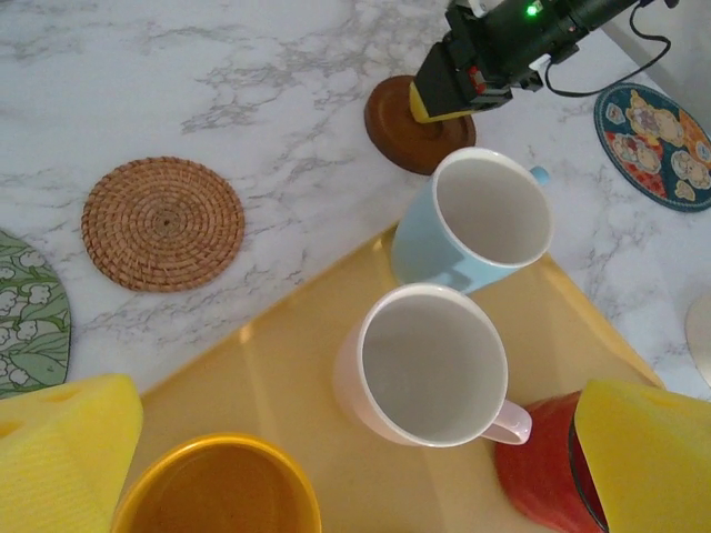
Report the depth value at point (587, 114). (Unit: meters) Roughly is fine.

0.50 m or so.

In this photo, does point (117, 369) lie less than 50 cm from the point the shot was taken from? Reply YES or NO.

YES.

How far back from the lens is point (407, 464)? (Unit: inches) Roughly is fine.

Around 11 in.

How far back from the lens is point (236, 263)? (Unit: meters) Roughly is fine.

It's roughly 0.31 m from the lens.

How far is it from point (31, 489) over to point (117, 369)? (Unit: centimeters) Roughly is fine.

roughly 23 cm

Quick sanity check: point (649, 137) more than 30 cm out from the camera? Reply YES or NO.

YES.

